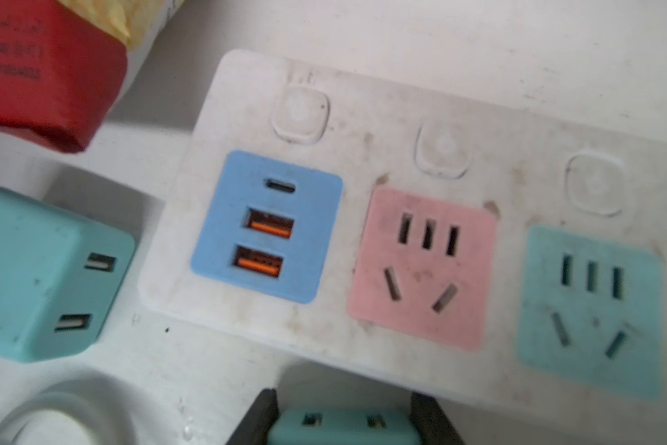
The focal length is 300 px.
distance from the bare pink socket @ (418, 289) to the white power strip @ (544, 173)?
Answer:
about 4.7 cm
